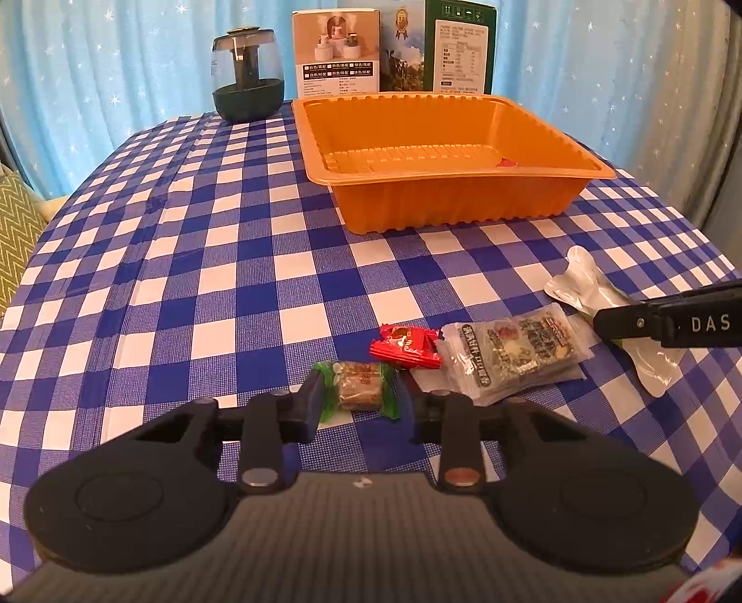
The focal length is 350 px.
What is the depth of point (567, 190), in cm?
26.2
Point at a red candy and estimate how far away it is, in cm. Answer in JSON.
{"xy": [403, 346], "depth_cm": 16.3}
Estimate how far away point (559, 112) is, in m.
0.74
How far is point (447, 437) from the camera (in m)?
0.07
